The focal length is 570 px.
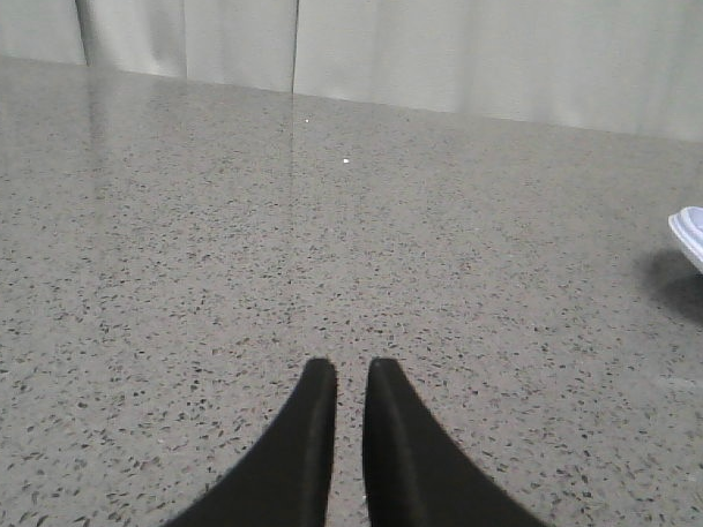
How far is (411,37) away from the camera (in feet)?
1.88

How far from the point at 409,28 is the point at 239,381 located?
1.505 feet

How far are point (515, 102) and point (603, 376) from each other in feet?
1.39

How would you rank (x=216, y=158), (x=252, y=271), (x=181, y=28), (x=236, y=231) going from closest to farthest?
(x=252, y=271) → (x=236, y=231) → (x=216, y=158) → (x=181, y=28)

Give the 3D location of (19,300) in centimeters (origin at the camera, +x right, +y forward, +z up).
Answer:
(-14.5, 25.3, -1.6)

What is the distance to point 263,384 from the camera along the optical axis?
8.68 inches

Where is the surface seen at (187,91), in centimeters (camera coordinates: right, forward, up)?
(-16.9, 58.2, 17.7)

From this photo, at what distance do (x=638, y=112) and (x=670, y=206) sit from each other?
0.21m

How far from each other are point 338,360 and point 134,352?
8.1cm

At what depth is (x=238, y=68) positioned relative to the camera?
611 millimetres

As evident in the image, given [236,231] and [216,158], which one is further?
[216,158]

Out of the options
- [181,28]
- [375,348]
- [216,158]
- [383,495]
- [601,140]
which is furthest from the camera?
[181,28]

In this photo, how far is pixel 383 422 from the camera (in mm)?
89

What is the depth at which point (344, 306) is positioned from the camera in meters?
0.27

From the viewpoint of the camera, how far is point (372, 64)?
58.8cm

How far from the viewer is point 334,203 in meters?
0.37

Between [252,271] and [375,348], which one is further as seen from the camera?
[252,271]

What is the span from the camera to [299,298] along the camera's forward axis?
0.27 m

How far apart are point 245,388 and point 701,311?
0.23 m

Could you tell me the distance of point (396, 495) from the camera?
0.243ft

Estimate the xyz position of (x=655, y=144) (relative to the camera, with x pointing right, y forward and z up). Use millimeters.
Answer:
(300, 562, 118)

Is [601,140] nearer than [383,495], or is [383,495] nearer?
[383,495]

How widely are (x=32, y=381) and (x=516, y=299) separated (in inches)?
8.48
